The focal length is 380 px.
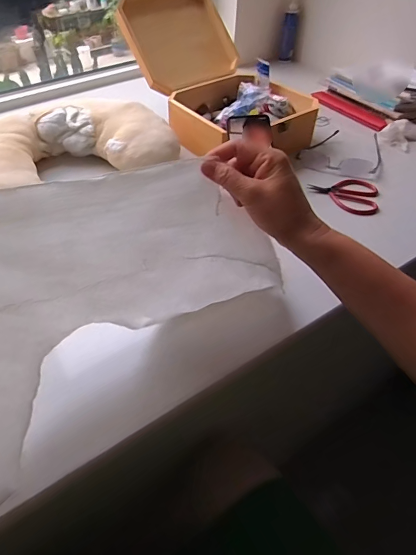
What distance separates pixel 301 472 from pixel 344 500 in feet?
0.198

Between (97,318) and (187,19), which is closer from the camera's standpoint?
(97,318)

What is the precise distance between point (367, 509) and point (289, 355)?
0.213 metres

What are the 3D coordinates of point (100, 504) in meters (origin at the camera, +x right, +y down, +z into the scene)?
(-0.153, 0.312, 0.559)

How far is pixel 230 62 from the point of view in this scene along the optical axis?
89.5cm

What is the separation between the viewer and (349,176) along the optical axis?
2.391ft

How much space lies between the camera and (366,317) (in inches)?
15.08

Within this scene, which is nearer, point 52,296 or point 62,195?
point 62,195

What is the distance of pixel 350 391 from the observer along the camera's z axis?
1.983ft

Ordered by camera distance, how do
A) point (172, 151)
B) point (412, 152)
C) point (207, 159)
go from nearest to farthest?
point (207, 159)
point (172, 151)
point (412, 152)

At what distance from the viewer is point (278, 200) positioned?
362mm

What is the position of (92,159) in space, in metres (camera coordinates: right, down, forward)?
(-0.230, -0.236, 0.718)

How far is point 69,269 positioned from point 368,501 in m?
0.511

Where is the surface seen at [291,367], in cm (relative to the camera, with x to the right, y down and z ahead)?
(12.6, 13.4, 63.5)

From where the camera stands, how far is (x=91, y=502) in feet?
1.825

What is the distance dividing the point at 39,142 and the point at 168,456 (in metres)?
0.605

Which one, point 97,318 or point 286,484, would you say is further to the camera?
point 286,484

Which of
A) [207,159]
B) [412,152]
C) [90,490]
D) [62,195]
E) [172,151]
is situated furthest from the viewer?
[412,152]

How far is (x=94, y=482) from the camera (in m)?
0.571

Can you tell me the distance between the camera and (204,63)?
2.932ft

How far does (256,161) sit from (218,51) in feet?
2.237

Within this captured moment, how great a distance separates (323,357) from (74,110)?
24.87 inches

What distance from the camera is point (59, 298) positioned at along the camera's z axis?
386 mm
